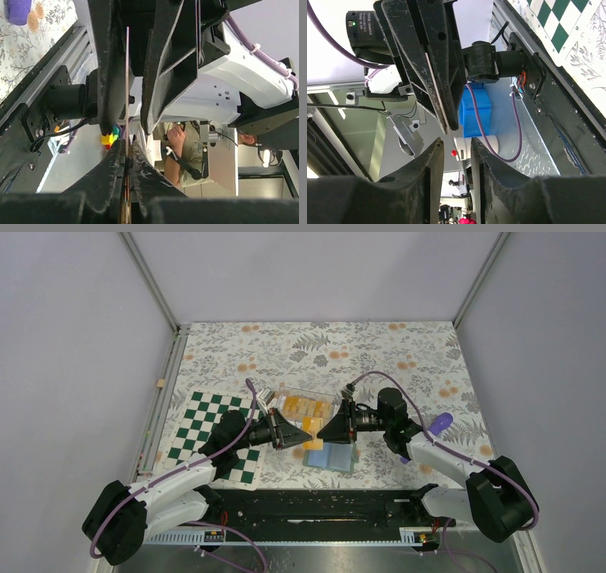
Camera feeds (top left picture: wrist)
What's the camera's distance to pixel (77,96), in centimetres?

49cm

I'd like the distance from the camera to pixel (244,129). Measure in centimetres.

51cm

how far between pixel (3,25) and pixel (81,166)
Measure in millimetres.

357mm

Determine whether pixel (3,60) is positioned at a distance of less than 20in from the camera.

yes

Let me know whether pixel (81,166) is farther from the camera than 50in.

no

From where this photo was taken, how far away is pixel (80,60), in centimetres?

69cm

